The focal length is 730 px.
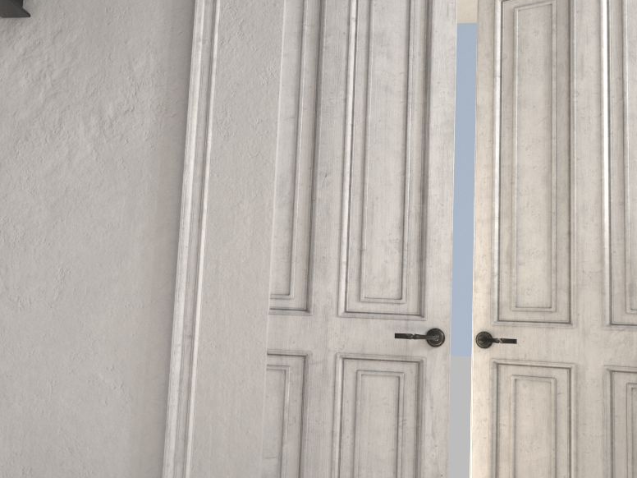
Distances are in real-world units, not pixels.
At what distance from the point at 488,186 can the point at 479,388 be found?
3.15 feet

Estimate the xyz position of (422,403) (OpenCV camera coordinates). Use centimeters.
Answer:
(43, 69, 306)

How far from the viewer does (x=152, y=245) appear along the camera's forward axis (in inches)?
130

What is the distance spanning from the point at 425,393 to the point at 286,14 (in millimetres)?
1834

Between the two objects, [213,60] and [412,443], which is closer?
[412,443]

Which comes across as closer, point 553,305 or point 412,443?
point 412,443

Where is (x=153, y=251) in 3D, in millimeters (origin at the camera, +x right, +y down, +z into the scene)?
(-752, 58, 3292)

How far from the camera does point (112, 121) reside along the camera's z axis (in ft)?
11.2

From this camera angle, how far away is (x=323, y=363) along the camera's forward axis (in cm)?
314

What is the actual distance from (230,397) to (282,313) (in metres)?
0.43

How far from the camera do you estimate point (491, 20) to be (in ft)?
11.9

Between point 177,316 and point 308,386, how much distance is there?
2.13ft

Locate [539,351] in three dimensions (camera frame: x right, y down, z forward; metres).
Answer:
(0.99, 0.50, 3.30)

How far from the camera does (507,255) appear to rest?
345cm

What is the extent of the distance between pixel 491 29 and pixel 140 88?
1.74 m

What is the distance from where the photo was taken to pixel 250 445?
312cm

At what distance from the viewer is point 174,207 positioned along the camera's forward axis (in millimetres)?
3305

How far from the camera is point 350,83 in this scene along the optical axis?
3299 millimetres

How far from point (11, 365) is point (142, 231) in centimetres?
86

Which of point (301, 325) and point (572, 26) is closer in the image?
point (301, 325)

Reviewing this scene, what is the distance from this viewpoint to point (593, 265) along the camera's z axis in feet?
10.6
